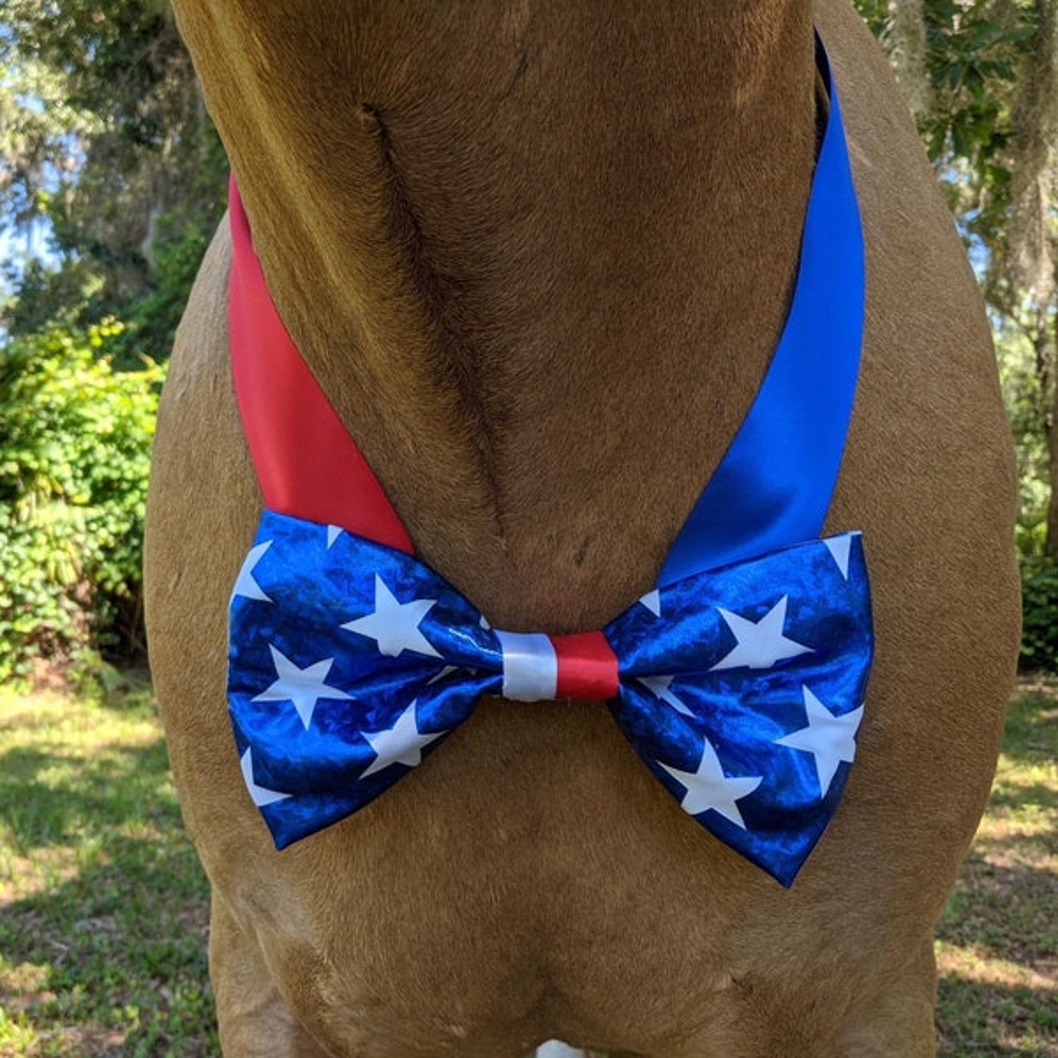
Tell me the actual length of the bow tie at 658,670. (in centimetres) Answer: 36.7 centimetres.
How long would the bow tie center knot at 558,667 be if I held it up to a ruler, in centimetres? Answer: 6.3 centimetres.
